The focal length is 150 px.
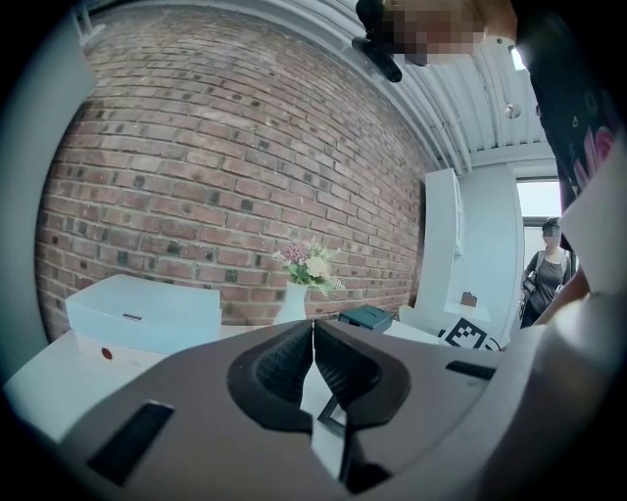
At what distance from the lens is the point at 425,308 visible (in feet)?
3.38

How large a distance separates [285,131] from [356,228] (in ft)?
1.81

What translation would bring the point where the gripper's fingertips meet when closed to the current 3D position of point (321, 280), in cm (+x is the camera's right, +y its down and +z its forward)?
(0.8, 2.4, 24.6)

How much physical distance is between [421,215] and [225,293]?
1615mm

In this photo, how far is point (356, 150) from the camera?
2.380ft

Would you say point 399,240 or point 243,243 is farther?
point 399,240

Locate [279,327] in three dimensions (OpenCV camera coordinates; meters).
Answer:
(-0.024, 0.053, 0.091)

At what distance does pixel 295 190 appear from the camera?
550 mm

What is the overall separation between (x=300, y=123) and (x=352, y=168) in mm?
339

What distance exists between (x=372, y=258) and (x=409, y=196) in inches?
28.77

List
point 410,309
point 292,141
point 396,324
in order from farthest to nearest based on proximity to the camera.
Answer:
point 410,309, point 396,324, point 292,141

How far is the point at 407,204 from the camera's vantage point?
3.461 feet

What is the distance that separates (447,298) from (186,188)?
5.363ft

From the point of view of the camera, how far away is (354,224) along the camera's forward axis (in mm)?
730

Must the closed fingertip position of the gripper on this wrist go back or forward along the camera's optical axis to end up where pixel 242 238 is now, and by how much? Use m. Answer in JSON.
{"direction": "forward", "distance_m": 0.349}

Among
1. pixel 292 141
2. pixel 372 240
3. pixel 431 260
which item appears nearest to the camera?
pixel 292 141

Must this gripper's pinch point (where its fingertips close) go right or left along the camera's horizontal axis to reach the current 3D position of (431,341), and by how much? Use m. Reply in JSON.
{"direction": "right", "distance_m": 0.518}

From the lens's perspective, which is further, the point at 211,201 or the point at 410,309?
the point at 410,309

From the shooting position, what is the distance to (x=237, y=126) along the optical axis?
410mm

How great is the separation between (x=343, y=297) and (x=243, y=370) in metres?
0.72

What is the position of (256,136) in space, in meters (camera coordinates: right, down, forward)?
(-0.218, -0.417, 0.450)

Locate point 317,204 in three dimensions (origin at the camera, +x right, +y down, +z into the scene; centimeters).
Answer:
(1.2, -18.9, 60.8)

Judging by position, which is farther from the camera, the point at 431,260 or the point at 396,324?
the point at 431,260

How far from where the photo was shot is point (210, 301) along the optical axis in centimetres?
40.2

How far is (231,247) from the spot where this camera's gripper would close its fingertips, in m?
0.44

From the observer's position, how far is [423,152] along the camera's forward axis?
53.61 inches

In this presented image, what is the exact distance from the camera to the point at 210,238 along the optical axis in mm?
405
